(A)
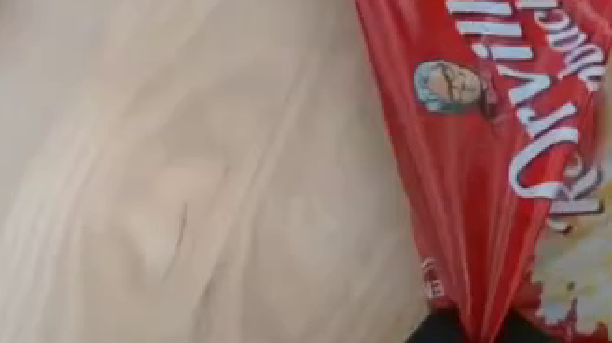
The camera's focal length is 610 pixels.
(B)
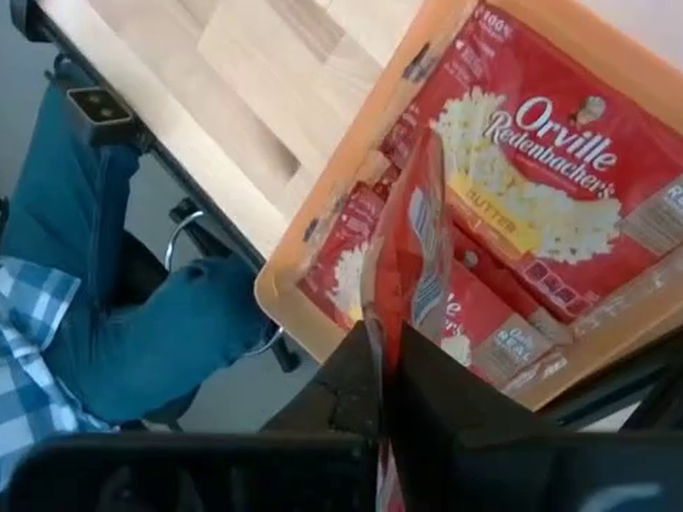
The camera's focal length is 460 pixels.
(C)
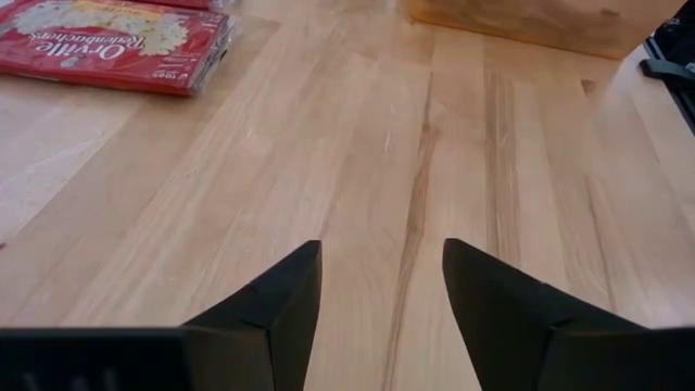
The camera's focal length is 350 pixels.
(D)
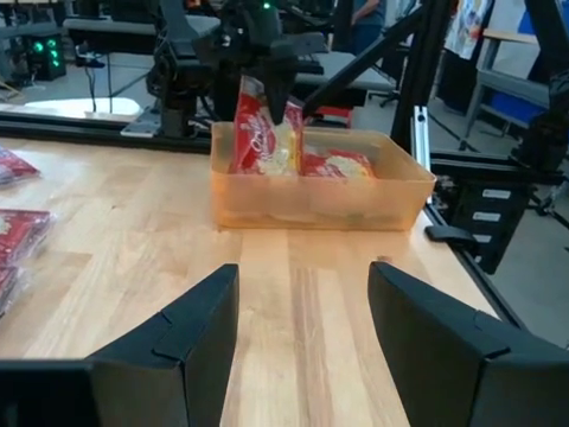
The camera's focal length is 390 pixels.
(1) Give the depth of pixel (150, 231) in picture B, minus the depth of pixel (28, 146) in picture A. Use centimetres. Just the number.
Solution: 143.7
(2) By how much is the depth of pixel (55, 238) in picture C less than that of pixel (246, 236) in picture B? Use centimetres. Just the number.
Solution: 23.0
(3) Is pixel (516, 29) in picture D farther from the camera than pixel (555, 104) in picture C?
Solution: yes
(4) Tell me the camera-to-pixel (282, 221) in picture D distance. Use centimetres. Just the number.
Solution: 42.3
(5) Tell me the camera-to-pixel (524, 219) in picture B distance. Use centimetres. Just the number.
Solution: 24.7
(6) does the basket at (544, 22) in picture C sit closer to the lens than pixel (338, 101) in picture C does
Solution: no
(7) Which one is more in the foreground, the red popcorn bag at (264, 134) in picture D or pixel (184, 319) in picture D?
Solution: pixel (184, 319) in picture D
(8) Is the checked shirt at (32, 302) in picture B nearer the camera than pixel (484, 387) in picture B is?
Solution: no
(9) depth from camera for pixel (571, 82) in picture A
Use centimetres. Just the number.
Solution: 11.1
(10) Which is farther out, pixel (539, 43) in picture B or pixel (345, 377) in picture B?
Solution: pixel (539, 43) in picture B
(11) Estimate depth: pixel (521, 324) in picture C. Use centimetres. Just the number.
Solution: 6.4
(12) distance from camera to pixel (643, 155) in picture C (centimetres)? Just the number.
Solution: 27.6
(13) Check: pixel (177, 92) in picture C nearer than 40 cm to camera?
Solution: yes
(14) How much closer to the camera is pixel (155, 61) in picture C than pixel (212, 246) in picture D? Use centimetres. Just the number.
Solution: 14.3
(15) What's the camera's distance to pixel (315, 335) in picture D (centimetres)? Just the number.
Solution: 29.9
